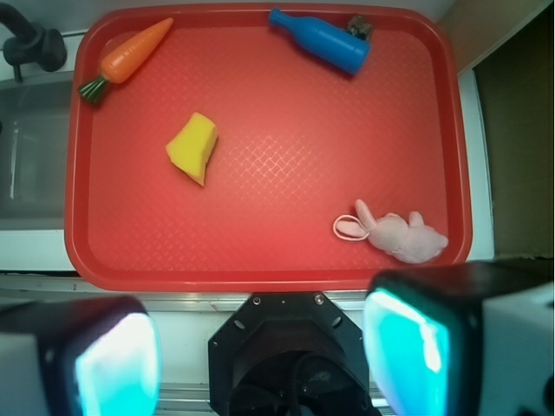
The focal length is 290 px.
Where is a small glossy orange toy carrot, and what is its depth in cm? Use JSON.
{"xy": [131, 54], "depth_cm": 28.9}
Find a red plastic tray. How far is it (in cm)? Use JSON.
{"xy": [261, 261], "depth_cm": 29.1}
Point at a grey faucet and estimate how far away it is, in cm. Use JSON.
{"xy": [29, 43], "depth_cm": 26.7}
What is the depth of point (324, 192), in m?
0.30
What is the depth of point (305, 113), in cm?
30.4
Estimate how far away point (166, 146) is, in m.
0.27
